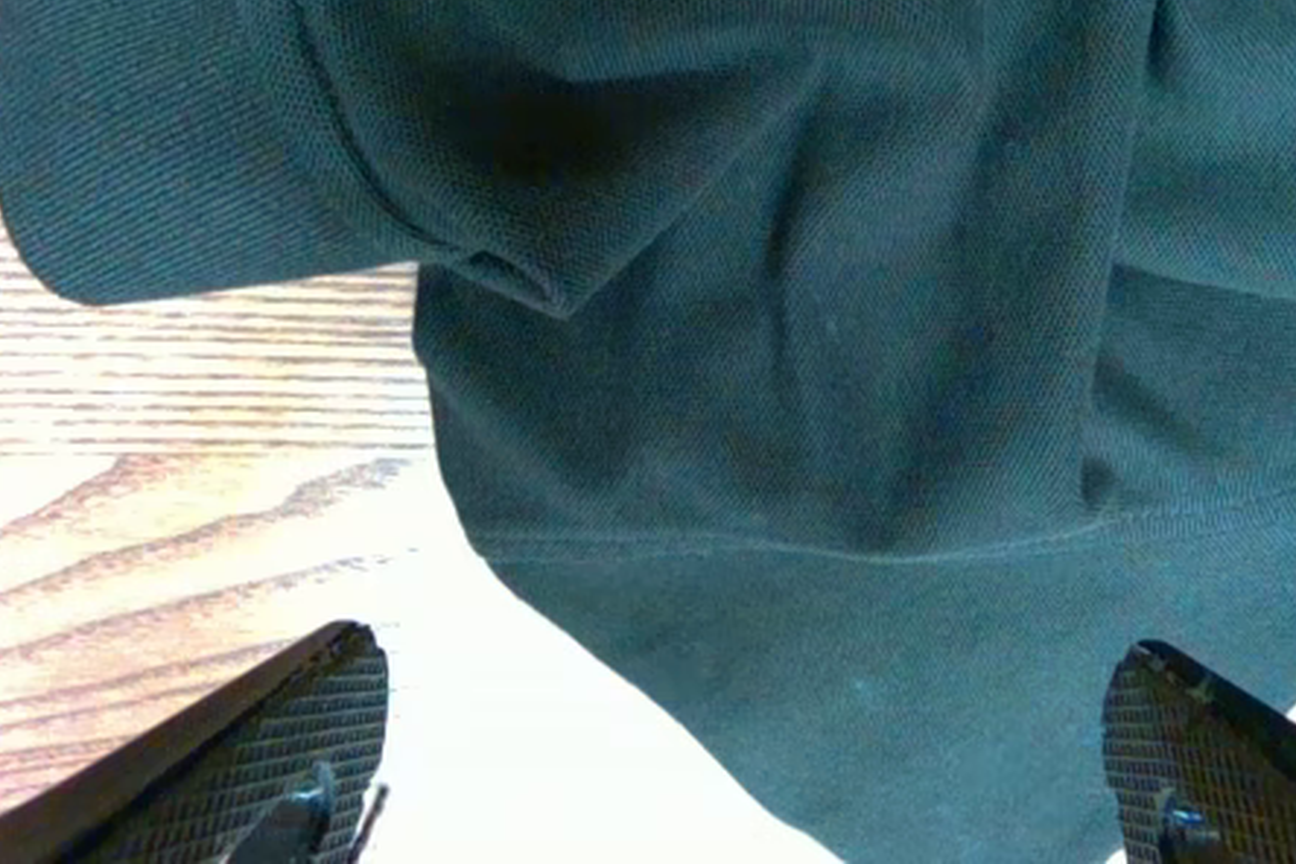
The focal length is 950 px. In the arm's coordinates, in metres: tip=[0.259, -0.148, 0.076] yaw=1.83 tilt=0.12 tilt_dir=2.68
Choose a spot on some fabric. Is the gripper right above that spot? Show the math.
Fabric: pixel (1005, 179)
Going straight down, the gripper lands at: (718, 404)
Error right in the picture ≈ 0.045 m
Error up in the picture ≈ 0.037 m
Picture right, in the arm's axes = (cos(yaw), sin(yaw)) = (cos(1.83), sin(1.83)) = (-0.256, 0.967)
Picture up, in the arm's axes = (-sin(yaw), cos(yaw)) = (-0.967, -0.256)
Move = error right × picture right + error up × picture up = 0.045 × (-0.256, 0.967) + 0.037 × (-0.967, -0.256) = (-0.047, 0.034) m
Target = tip + move = (0.259, -0.148) + (-0.047, 0.034) = (0.212, -0.114) m
Length of the move = √((-0.047)² + 0.034²) = 0.058 m
Lined up (within 0.02 m)? 0.058 ≥ 0.02, so no
